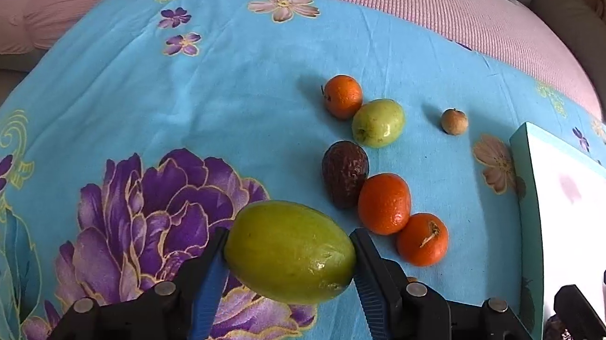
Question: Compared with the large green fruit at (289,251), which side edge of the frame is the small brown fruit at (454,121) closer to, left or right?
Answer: Right.

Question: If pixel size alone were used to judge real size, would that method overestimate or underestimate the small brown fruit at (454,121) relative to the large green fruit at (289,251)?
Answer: Underestimate.

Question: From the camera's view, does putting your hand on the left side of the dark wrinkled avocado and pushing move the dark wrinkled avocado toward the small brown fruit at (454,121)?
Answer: Yes.

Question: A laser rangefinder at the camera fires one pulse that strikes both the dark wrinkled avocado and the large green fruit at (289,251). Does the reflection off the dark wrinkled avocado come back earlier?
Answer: No.

